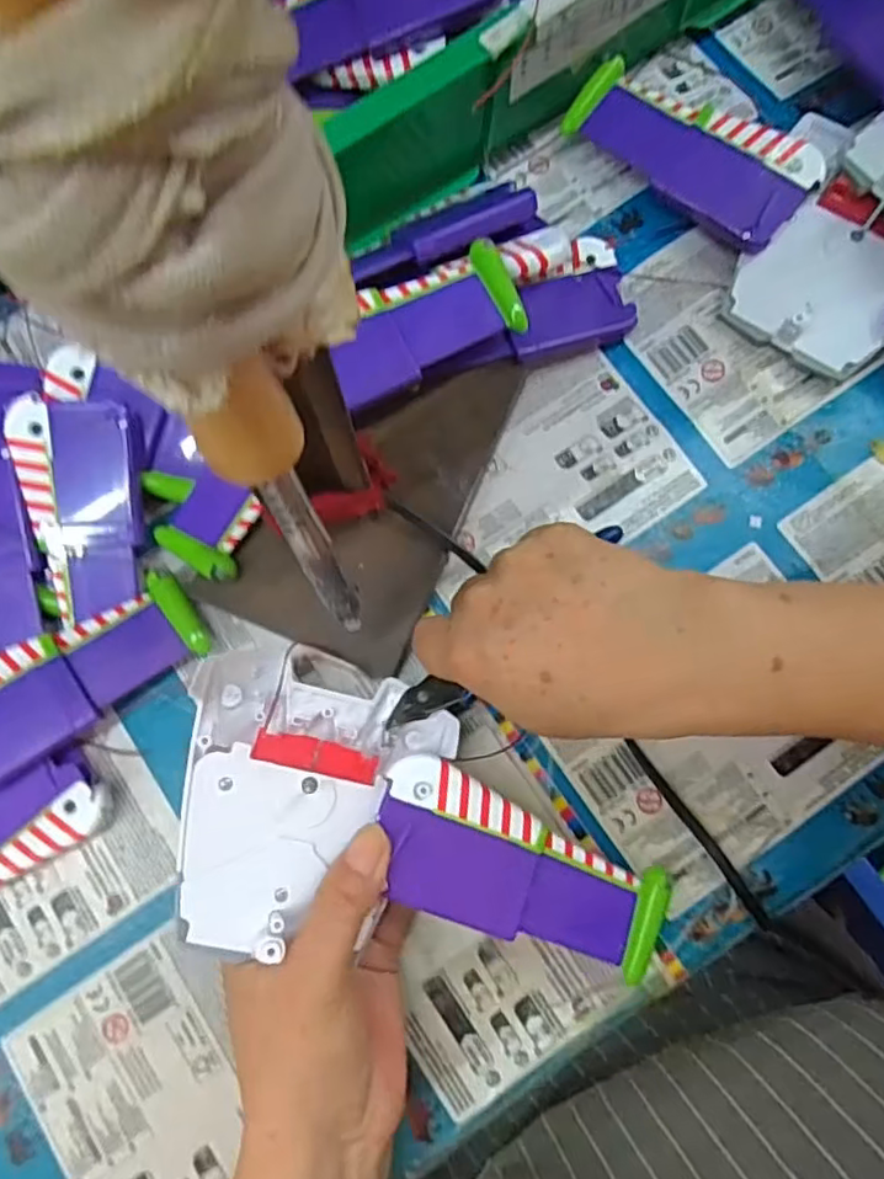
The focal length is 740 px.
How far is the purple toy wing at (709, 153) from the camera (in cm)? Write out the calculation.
Edge pixels: (590, 77), (798, 209)
True span ≈ 12.0 cm
Span in the image = √((798 − 590)² + (209 − 77)²) = 246 px
Depth = focal length × true span ÷ span in the image = 740 × 12.0 ÷ 246 = 36.1 cm
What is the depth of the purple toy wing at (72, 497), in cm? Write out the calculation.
Edge pixels: (34, 393), (100, 613)
True span ≈ 10.4 cm
Span in the image = √((100 − 34)² + (613 − 393)²) = 230 px
Depth = focal length × true span ÷ span in the image = 740 × 10.4 ÷ 230 = 33.5 cm
